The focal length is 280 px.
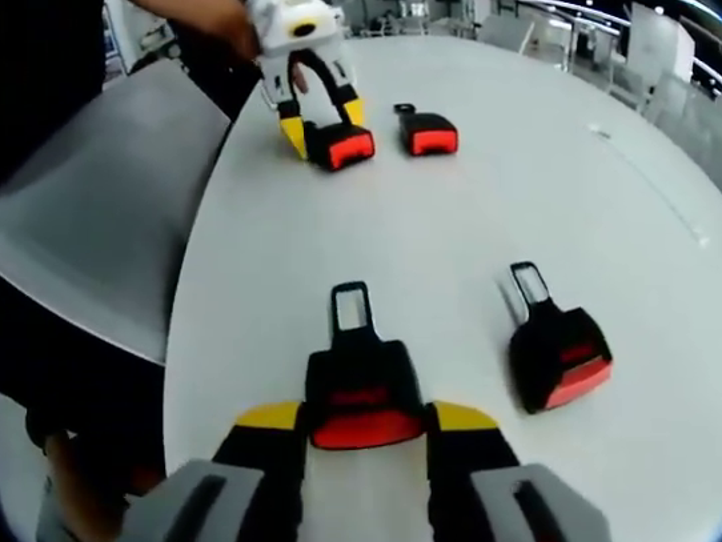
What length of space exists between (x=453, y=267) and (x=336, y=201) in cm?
10.8

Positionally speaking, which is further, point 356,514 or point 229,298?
point 229,298

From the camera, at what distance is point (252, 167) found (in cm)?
28.4

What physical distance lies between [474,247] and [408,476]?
14.6 cm

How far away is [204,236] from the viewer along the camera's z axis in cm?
21.9

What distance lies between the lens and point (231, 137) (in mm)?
361

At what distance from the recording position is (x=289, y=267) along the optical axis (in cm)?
18.5

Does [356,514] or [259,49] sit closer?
[356,514]

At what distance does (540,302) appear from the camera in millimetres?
130

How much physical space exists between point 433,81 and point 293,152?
357mm

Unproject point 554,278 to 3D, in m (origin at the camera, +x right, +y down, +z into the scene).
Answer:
(0.131, 0.004, 0.156)

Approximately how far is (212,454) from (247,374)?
52 mm

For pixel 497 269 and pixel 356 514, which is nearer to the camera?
pixel 356 514

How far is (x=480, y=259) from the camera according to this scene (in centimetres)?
17.3

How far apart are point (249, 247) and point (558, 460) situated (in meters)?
0.24

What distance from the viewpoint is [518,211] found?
198mm

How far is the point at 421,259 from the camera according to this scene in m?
0.18

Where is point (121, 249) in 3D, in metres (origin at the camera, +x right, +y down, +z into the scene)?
(-0.191, -0.019, 0.164)

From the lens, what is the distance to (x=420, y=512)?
89 mm

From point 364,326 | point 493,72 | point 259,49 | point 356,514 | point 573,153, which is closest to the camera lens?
point 356,514

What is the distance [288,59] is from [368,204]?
0.19 m

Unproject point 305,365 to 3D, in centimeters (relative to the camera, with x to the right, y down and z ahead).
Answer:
(-2.9, 5.0, 14.1)

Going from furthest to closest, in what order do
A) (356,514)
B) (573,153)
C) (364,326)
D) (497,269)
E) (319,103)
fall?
1. (319,103)
2. (573,153)
3. (497,269)
4. (364,326)
5. (356,514)
